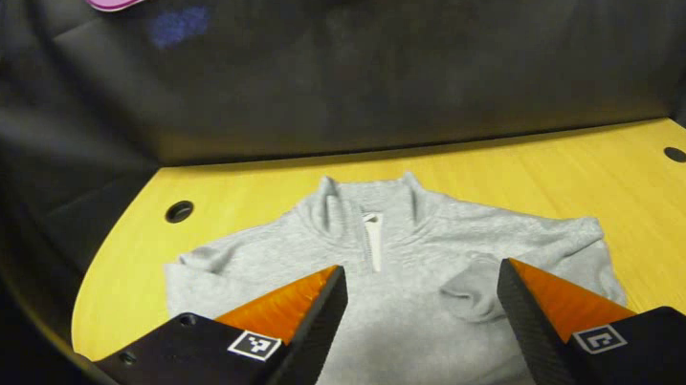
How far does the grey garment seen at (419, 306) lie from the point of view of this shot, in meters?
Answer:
0.24 meters
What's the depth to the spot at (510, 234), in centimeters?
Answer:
30 centimeters
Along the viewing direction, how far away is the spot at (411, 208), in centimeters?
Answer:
35 centimeters
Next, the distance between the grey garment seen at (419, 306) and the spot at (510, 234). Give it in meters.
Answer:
0.14 meters
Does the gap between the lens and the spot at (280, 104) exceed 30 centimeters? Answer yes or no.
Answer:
yes
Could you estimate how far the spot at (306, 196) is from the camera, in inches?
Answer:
16 inches
